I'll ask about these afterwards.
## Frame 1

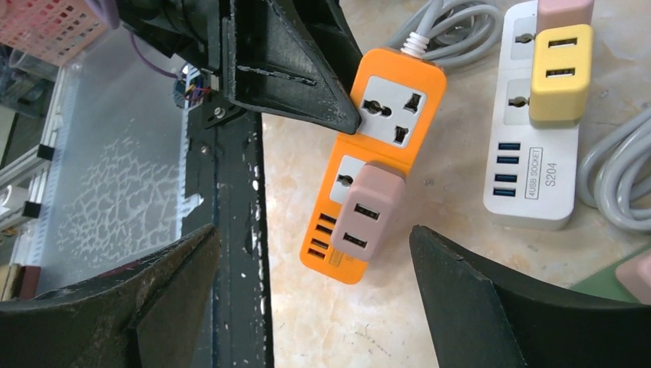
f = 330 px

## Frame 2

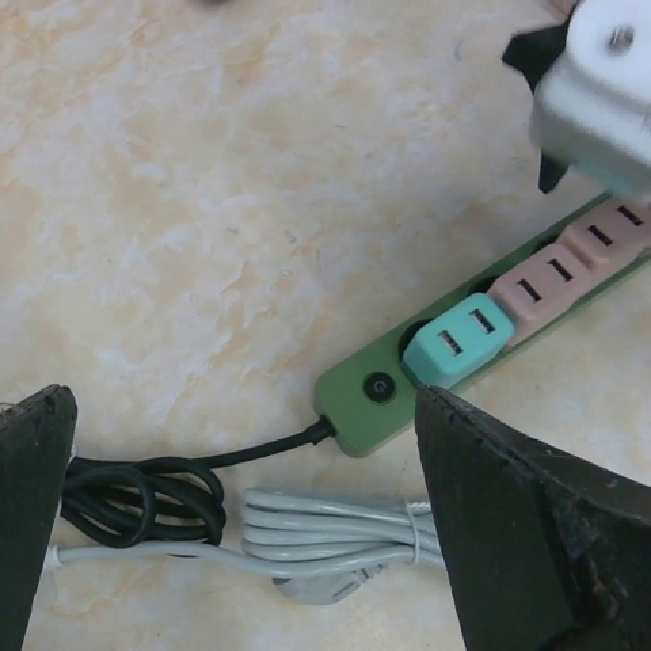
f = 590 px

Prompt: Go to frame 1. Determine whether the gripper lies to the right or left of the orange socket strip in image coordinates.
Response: left

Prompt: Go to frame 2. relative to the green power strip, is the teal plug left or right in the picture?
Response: right

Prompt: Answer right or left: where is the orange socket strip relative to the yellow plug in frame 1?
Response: left

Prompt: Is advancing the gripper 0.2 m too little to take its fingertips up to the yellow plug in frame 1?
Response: No.

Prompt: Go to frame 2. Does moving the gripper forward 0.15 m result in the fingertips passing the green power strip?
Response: Yes.

